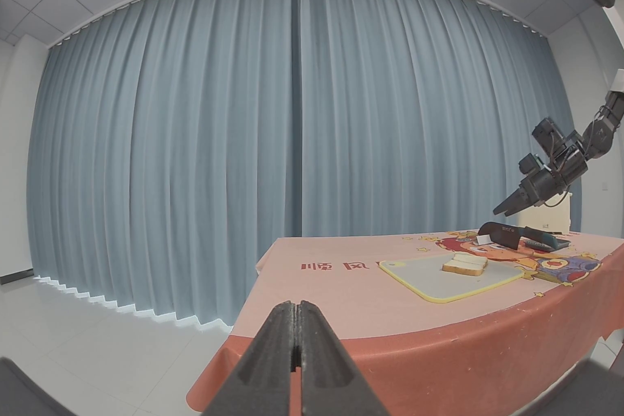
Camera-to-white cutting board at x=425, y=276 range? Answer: 0.331 m.
